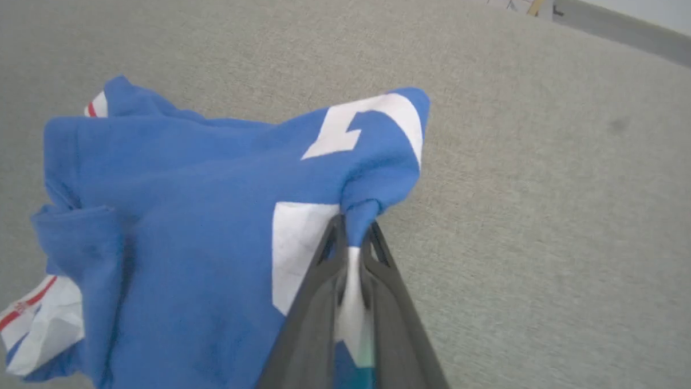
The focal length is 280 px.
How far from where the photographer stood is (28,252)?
0.175 meters

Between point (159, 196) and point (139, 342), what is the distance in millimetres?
77

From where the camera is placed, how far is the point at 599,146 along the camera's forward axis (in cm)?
19.7

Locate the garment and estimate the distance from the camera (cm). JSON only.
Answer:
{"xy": [193, 221], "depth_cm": 14.5}

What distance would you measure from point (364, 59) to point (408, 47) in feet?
0.131

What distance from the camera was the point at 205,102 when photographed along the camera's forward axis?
0.686 feet

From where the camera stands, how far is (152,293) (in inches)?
5.61

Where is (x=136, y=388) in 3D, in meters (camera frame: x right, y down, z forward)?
(-0.109, 0.101, 0.140)

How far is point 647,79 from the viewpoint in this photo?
0.230 meters

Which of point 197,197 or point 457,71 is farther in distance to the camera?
point 457,71

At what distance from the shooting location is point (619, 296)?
157 millimetres

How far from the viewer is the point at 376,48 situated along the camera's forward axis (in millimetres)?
234

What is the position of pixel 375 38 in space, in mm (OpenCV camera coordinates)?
(26, -132, 239)

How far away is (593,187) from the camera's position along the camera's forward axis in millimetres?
183

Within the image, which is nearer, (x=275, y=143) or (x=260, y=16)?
(x=275, y=143)

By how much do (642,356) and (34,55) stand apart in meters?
0.504

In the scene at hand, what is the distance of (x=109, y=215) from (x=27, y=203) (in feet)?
0.397

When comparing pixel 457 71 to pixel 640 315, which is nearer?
pixel 640 315
